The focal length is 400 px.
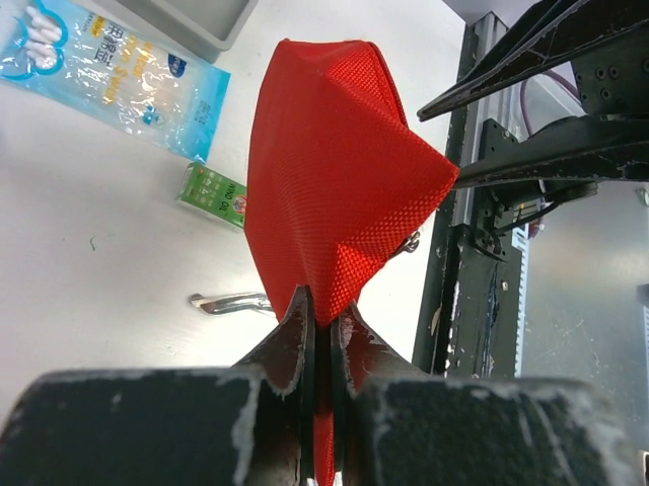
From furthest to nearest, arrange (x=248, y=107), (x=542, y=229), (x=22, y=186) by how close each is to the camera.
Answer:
1. (x=542, y=229)
2. (x=248, y=107)
3. (x=22, y=186)

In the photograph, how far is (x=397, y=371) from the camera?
0.242ft

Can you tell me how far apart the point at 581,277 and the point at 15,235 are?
2.266 feet

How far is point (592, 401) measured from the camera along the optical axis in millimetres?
32

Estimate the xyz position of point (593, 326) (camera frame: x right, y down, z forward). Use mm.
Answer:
(400, 128, 596)

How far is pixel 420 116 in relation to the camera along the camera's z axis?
0.618 feet

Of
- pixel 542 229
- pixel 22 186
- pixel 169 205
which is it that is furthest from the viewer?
pixel 542 229

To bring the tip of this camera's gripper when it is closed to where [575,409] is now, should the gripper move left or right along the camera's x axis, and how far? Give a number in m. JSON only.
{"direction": "right", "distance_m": 0.022}

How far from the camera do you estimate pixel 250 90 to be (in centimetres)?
36.7

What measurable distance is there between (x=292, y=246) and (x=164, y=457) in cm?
8.8

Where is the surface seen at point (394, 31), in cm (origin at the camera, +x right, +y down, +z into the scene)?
(8.1, -26.5, 49.4)

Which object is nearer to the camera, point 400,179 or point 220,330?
point 400,179

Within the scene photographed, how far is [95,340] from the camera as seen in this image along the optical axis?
0.265 m

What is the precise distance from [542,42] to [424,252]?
31.0 centimetres

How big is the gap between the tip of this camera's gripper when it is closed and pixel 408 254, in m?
0.294

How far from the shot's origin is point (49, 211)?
0.265 meters

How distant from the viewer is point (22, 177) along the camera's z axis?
0.261 m

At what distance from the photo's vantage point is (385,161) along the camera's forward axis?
89 mm

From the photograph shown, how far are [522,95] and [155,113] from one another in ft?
1.831

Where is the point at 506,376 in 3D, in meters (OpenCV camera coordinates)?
(0.209, 0.160, 0.468)

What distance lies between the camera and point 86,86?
28.4 centimetres

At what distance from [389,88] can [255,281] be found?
0.242 meters

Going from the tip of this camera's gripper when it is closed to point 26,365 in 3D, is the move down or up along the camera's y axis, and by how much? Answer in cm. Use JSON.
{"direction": "down", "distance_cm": 5.7}

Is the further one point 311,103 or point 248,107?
point 248,107

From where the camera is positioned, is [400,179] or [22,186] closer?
[400,179]

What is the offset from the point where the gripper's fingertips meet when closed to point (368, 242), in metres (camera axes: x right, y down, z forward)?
(0.011, -0.019, -0.056)

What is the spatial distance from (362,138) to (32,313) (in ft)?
0.858
